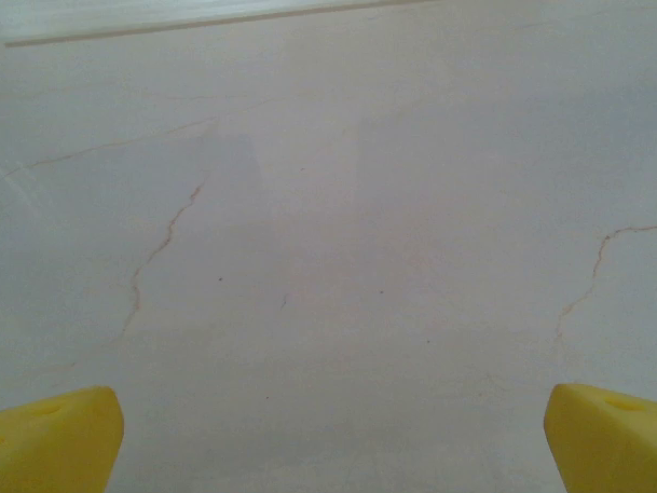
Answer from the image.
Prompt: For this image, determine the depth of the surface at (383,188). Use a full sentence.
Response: The distance between the lens and the surface at (383,188) is 23.0 centimetres.

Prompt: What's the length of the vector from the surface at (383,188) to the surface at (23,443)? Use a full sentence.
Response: The real-world distance between the surface at (383,188) and the surface at (23,443) is approximately 19.1 centimetres.

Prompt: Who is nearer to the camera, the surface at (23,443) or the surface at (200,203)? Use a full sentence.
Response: The nearer to the camera, of the surface at (23,443) and the surface at (200,203), is the surface at (23,443).

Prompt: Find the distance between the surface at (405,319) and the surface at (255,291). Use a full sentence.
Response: In the real scene, the surface at (405,319) and the surface at (255,291) are separated by 6.7 centimetres, point to point.

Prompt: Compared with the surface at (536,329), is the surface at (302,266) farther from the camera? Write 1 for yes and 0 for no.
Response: 1

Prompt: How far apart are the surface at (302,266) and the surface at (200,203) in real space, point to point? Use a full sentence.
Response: The surface at (302,266) and the surface at (200,203) are 7.4 centimetres apart.

